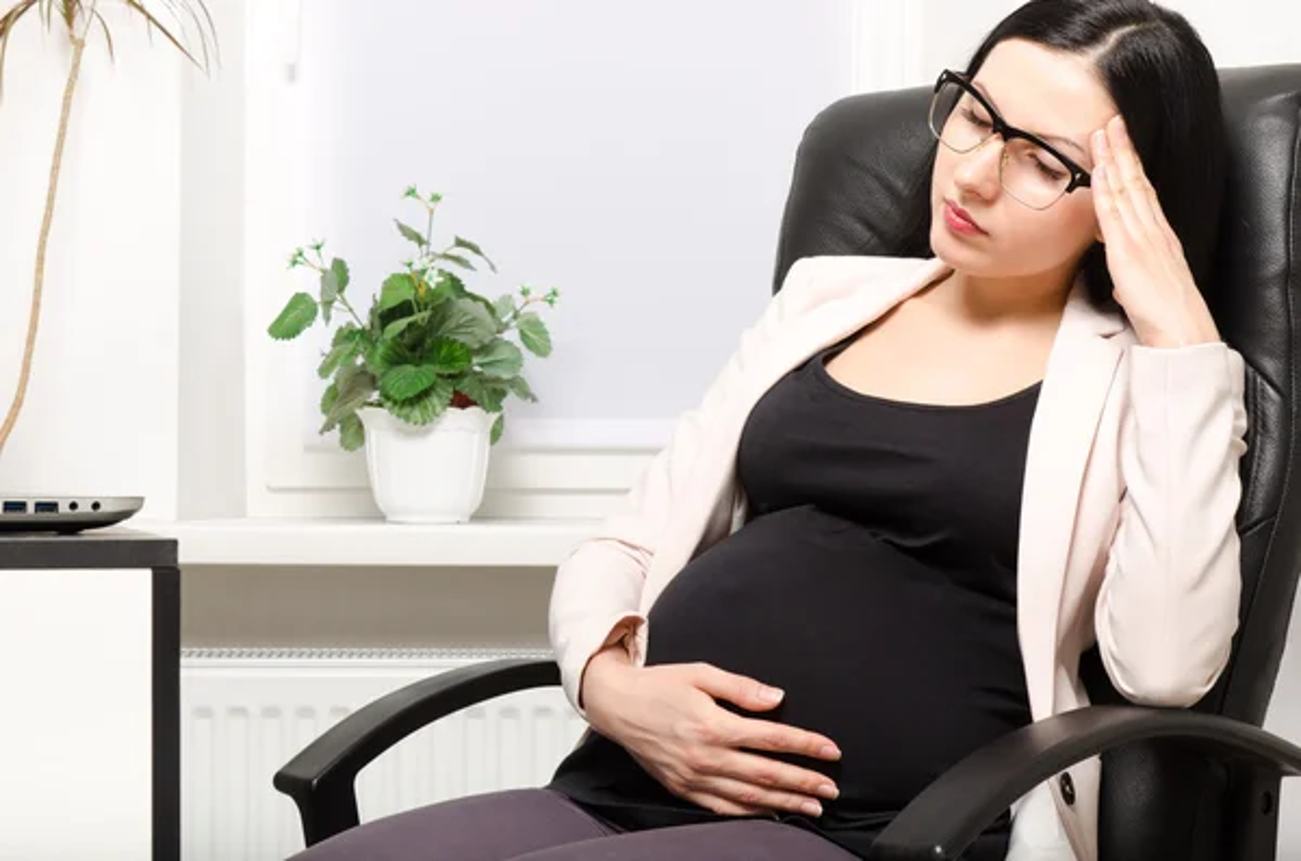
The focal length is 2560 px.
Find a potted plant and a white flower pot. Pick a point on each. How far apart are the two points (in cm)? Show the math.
Potted plant: at (419, 369), depth ~ 268.8 cm
White flower pot: at (428, 465), depth ~ 272.9 cm
Difference in the image plane ~ 10.1 cm
Depth difference = 272.9 - 268.8 = 4.1 cm
Straight-line distance = sqrt(difference in the image plane**2 + depth difference**2) = sqrt(10.1**2 + 4.1**2) = 10.9 cm
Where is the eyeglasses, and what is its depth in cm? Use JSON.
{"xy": [1020, 146], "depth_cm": 196.9}
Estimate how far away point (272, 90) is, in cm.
290.8
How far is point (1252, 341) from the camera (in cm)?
202.9
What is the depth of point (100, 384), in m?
2.79
